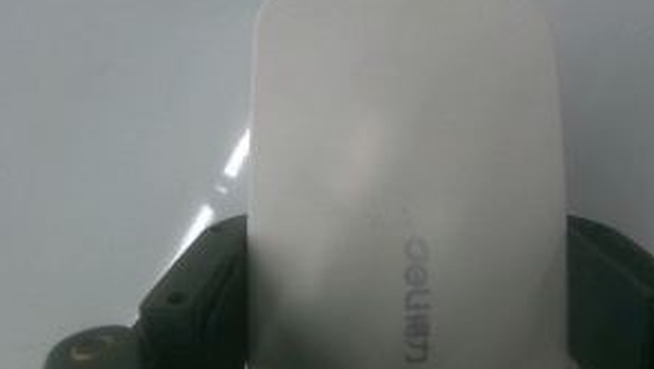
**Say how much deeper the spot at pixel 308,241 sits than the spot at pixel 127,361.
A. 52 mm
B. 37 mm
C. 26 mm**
C

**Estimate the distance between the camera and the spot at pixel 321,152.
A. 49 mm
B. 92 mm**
B

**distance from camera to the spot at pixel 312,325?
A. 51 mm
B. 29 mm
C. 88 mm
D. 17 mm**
C

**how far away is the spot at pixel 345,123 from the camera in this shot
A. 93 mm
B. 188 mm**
A

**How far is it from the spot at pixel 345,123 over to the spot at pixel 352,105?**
4 mm

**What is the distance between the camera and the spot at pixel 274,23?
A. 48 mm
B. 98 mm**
B

